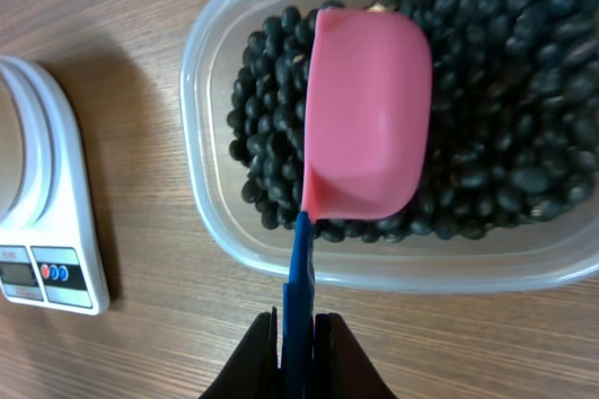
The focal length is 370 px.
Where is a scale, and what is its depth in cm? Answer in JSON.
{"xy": [41, 241], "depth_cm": 31.0}
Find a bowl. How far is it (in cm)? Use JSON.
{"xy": [535, 256], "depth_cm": 11.4}
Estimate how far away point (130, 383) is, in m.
0.323
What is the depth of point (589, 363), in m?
0.167
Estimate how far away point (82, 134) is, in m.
0.302
